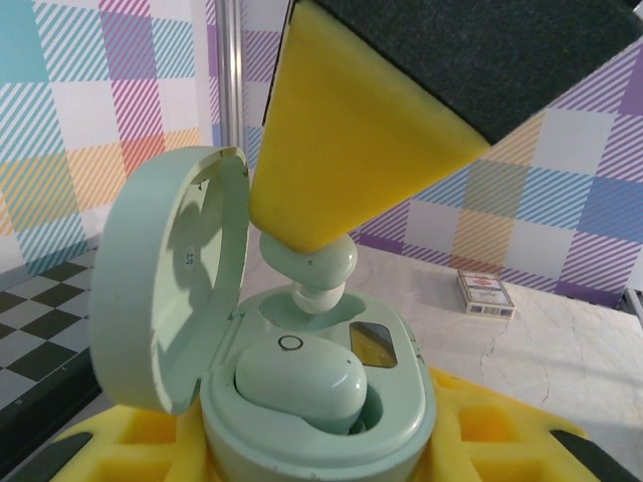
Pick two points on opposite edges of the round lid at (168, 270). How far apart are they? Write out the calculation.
Real size ≈ 3.8 cm
Opposite edges: (141, 407), (193, 148)
Size in pixels = √((193 − 141)² + (407 − 148)²) = 264 px
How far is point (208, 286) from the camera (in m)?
0.09
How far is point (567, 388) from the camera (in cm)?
40.6
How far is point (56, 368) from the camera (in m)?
0.34
